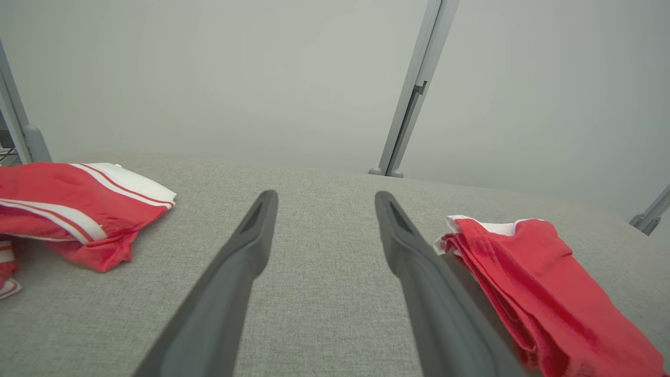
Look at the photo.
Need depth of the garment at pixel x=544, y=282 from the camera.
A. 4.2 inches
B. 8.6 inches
B. 8.6 inches
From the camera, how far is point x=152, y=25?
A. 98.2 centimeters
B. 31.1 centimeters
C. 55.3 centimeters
C. 55.3 centimeters
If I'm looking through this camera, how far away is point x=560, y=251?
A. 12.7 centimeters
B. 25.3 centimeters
B. 25.3 centimeters
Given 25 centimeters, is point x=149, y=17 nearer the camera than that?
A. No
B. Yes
A. No
